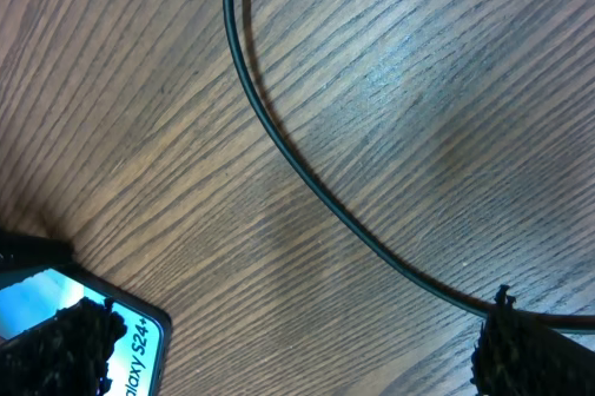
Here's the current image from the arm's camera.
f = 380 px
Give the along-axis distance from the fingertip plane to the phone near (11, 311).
4.6 inches along the approach axis.
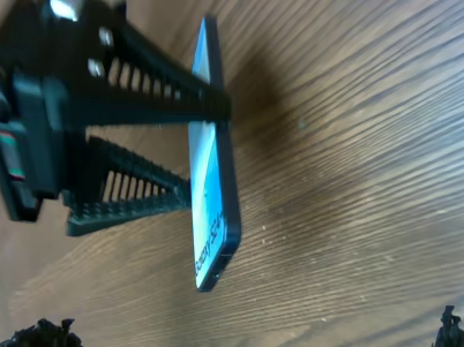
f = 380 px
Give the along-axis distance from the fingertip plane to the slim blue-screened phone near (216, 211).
3.4 inches along the approach axis.
